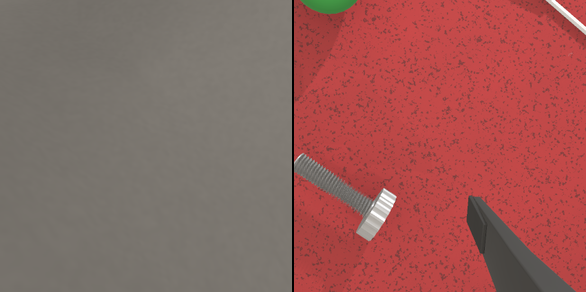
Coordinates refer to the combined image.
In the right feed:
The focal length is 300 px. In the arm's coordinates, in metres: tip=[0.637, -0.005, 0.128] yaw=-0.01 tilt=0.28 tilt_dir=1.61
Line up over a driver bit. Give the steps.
Driver bit: pixel (564, 12)
Where the gripper would land: (374, 191)
Offset right in the image ≈ 0.119 m
Offset up in the image ≈ 0.113 m
Image right, in the arm's axes = (cos(yaw), sin(yaw)) = (cos(-0.01), sin(-0.01)) = (1.000, -0.010)
Image up, in the arm's axes = (-sin(yaw), cos(yaw)) = (0.010, 1.000)
Move = offset right · image right + offset up · image up = 0.119 · (1.000, -0.010) + 0.113 · (0.010, 1.000) = (0.120, 0.112) m
Target = tip + move = (0.637, -0.005) + (0.120, 0.112) = (0.757, 0.107) m
Distance to move = √(0.120² + 0.112²) = 0.164 m
Lined up to begin with (within 0.02 m)? 0.164 ≥ 0.02, so no
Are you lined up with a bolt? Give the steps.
Bolt: pixel (347, 195)
Where the gripper would land: (374, 191)
Offset right in the image ≈ -0.013 m
Offset up in the image ≈ 0.001 m
Image right, in the arm's axes = (cos(yaw), sin(yaw)) = (cos(-0.01), sin(-0.01)) = (1.000, -0.010)
Image up, in the arm's axes = (-sin(yaw), cos(yaw)) = (0.010, 1.000)
Move = offset right · image right + offset up · image up = -0.013 · (1.000, -0.010) + 0.001 · (0.010, 1.000) = (-0.013, 0.001) m
Target = tip + move = (0.637, -0.005) + (-0.013, 0.001) = (0.624, -0.004) m
Distance to move = √((-0.013)² + 0.001²) = 0.013 m
Lined up (within 0.02 m)? 0.013 < 0.02, so yes
